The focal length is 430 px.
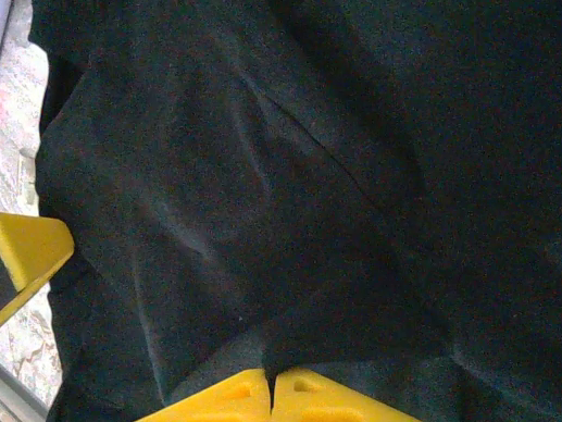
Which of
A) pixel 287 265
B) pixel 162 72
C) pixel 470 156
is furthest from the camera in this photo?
pixel 162 72

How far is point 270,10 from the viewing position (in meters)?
0.135

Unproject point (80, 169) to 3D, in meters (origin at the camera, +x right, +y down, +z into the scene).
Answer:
(-0.096, -0.020, 0.201)

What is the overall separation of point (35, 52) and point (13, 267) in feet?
0.548

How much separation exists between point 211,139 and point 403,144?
0.072 meters

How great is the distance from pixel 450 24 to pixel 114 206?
154mm

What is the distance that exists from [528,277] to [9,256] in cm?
18.9

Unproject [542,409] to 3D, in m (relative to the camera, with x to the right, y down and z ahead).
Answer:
(0.071, 0.054, 0.114)

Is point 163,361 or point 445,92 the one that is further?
point 163,361

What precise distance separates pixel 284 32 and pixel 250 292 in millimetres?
87

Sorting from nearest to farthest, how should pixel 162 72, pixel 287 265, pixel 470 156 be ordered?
1. pixel 470 156
2. pixel 287 265
3. pixel 162 72

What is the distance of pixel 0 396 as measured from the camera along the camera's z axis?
0.421 meters

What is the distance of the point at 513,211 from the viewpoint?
11.5 cm

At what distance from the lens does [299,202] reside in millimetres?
140

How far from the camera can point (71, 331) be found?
26.1 cm

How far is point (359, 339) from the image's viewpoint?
0.122 metres

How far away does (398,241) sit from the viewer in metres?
0.131

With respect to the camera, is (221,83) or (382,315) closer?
(382,315)

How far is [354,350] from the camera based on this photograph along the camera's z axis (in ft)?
0.396

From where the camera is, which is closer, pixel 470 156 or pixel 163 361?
pixel 470 156

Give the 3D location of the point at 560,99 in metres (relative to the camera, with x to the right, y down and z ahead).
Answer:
(0.067, -0.027, 0.105)

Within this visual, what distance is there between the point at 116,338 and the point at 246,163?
0.144 metres

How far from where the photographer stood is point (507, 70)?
4.33 inches
